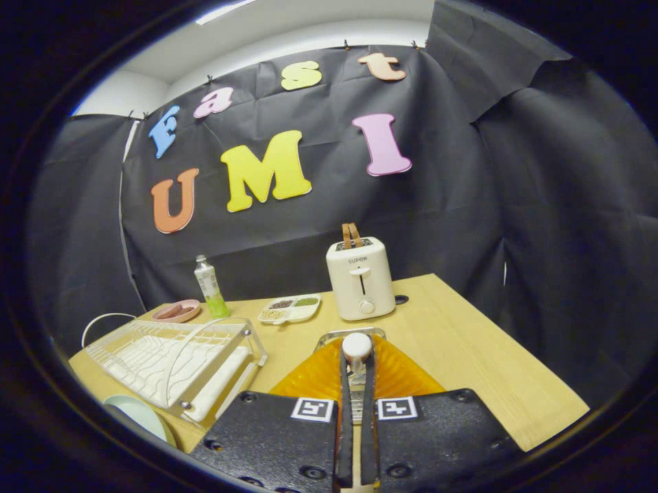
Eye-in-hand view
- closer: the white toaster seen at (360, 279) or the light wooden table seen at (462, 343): The light wooden table
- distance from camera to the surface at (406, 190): 69 centimeters
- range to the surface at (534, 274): 47 centimeters
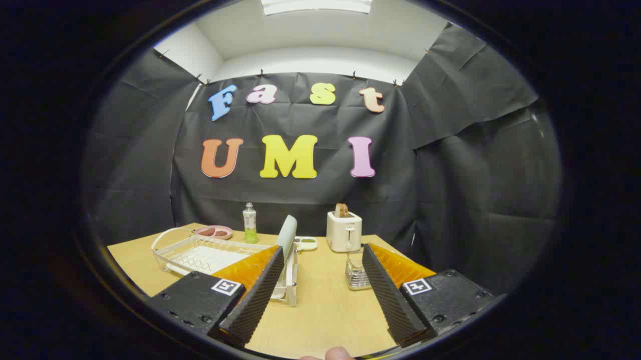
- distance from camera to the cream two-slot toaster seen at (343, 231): 60 centimeters
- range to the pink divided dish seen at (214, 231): 64 centimeters
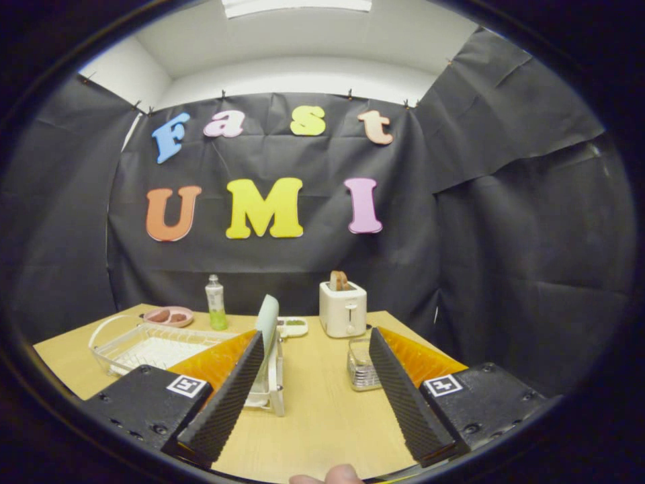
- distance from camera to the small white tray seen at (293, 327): 66 centimeters
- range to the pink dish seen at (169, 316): 63 centimeters
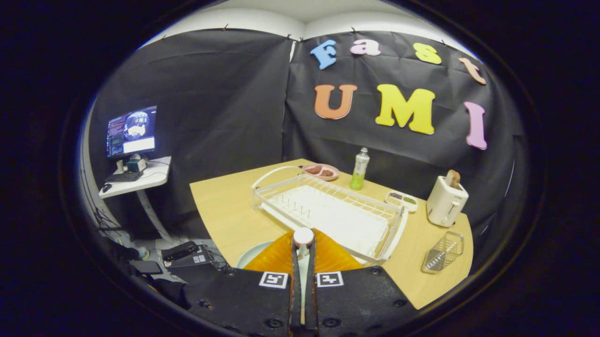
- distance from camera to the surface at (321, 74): 85 centimeters
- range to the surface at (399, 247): 30 centimeters
